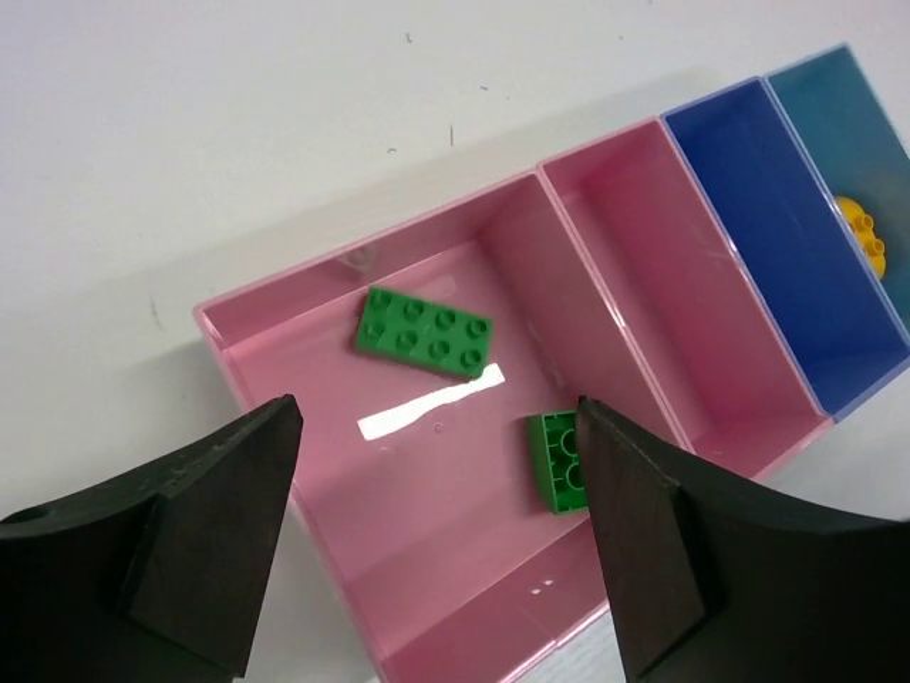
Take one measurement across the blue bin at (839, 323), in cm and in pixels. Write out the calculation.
Actual span ≈ 16.6 cm
Endpoints: (714, 96), (875, 390)
Apparent span = √((875 − 714)² + (390 − 96)²) = 335 px
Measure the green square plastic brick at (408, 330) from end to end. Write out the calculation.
Actual span ≈ 6.3 cm
Endpoints: (361, 317), (487, 352)
Apparent span = √((487 − 361)² + (352 − 317)²) = 131 px
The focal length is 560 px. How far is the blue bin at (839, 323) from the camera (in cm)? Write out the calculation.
Distance = focal length × actual span / apparent span = 560 × 16.6 / 335 = 27.7 cm
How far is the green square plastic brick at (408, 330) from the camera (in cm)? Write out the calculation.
Distance = focal length × actual span / apparent span = 560 × 6.3 / 131 = 26.9 cm
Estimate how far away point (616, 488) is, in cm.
11.2
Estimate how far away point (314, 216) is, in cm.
28.0
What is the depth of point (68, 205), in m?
0.249
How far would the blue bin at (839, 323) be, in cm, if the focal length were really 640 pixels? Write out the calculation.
Distance = focal length × actual span / apparent span = 640 × 16.6 / 335 = 31.7 cm
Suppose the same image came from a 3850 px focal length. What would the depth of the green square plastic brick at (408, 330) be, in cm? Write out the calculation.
Distance = focal length × actual span / apparent span = 3850 × 6.3 / 131 = 185.2 cm
